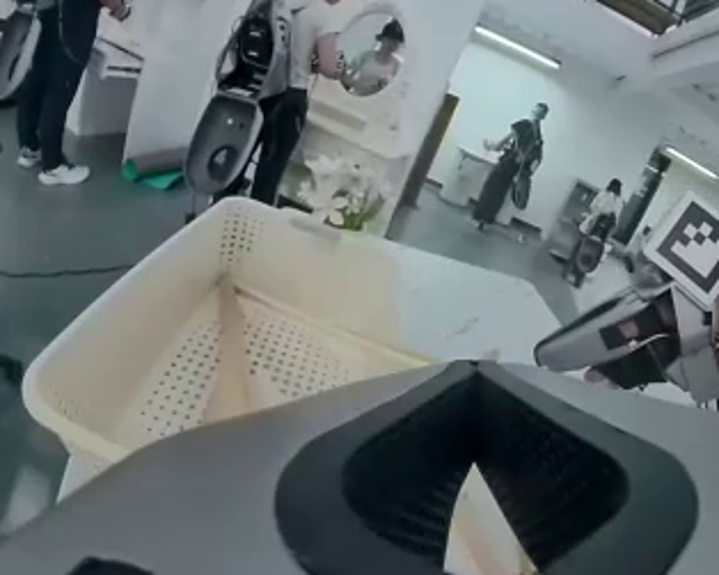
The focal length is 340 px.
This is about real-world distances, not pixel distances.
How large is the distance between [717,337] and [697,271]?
0.063 m

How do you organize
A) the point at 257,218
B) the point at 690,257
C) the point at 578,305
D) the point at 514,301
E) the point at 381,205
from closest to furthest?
1. the point at 690,257
2. the point at 257,218
3. the point at 381,205
4. the point at 514,301
5. the point at 578,305

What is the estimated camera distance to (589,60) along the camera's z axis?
2.849m

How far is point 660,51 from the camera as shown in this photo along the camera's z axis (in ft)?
6.546

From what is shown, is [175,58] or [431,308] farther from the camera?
[175,58]

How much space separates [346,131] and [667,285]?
1953 millimetres

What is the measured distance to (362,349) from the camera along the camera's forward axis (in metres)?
0.529

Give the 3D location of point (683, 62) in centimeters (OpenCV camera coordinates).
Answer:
(273.3, -183.6, 168.3)

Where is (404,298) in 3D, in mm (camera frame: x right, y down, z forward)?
(86, 24, 693)

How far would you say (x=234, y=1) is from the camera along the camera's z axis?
6.559ft

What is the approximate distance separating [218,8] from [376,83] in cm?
129.5

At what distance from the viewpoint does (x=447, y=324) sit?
0.660 metres

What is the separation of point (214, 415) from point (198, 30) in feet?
8.545

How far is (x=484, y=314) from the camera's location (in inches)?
28.31

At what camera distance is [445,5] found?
163.5 cm

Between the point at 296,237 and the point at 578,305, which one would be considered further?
the point at 578,305

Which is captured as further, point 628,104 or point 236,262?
point 628,104

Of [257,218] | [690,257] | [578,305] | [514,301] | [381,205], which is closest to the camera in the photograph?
[690,257]

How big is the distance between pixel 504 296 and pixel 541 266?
3.178m

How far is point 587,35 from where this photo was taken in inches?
92.36

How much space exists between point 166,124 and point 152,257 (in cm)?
248.8

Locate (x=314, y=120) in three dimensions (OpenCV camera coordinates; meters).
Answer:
(-0.291, -0.920, 1.856)

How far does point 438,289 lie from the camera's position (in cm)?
75.7
